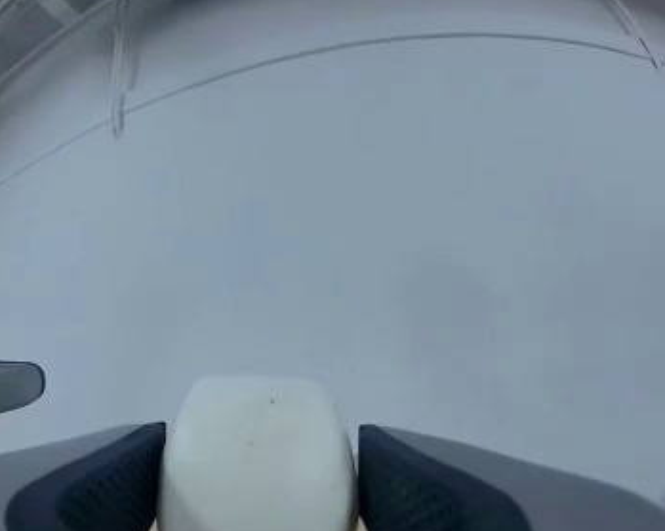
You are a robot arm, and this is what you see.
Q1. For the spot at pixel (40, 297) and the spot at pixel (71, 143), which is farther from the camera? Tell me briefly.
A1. The spot at pixel (71, 143), I'd say.

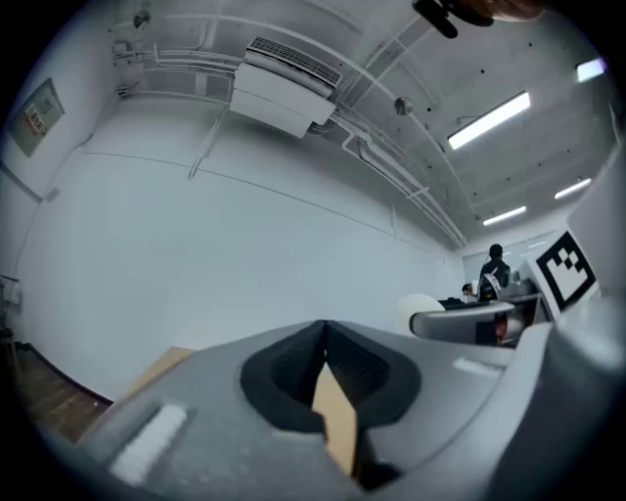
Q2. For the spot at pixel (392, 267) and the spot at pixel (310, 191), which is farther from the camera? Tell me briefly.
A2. The spot at pixel (392, 267), I'd say.

